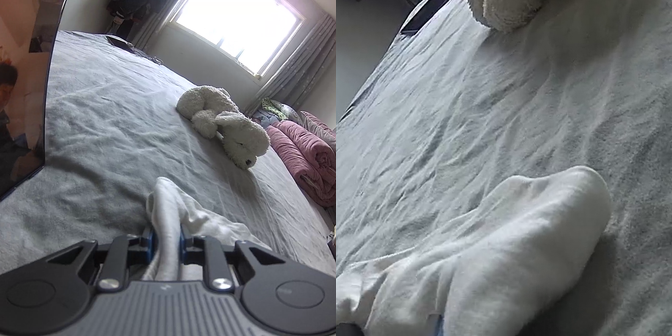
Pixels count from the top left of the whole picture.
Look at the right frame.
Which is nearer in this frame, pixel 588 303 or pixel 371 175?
pixel 588 303

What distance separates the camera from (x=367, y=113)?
3.069 feet

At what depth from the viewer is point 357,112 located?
1091 mm

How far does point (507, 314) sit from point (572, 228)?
3.2 cm

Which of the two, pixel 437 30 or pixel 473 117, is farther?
pixel 437 30

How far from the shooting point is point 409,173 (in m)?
0.377

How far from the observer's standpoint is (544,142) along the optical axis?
0.237m

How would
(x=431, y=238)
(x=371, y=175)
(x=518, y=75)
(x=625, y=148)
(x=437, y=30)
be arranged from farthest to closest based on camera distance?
(x=437, y=30)
(x=371, y=175)
(x=518, y=75)
(x=431, y=238)
(x=625, y=148)

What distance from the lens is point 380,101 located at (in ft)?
2.857

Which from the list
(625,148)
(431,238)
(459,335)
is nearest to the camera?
(459,335)

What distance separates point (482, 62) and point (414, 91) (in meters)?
0.244

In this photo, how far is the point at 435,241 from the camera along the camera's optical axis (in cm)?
25.6

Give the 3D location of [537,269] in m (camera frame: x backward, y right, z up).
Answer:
(-0.124, 0.009, -0.028)

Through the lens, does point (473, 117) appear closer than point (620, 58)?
No

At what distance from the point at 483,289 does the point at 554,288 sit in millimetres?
20

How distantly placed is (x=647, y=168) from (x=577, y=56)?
0.141 m

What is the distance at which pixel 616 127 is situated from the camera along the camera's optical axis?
0.194 metres

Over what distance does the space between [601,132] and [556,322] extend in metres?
0.098

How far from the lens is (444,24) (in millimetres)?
954

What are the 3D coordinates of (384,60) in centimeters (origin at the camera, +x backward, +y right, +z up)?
(-137.9, -37.0, 34.5)

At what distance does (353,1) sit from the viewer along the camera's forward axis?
233.6cm

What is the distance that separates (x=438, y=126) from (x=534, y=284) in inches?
12.15

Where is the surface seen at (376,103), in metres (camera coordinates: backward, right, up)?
(-0.921, -0.263, 0.137)
